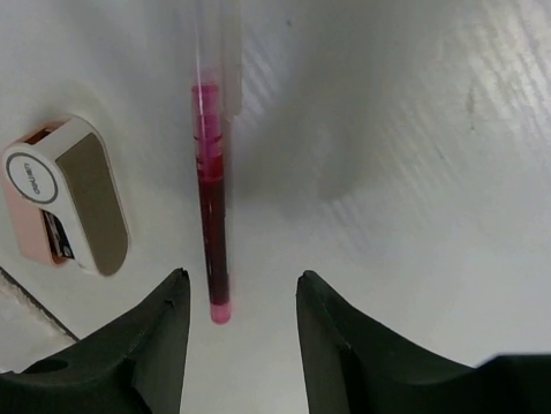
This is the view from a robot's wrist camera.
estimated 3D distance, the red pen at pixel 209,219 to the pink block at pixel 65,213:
2 inches
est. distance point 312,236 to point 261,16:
3 inches
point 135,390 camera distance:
3 inches
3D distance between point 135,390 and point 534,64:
5 inches
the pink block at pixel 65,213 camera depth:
6 inches
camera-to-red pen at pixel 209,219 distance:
7 inches
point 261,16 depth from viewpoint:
5 inches
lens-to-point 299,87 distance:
6 inches
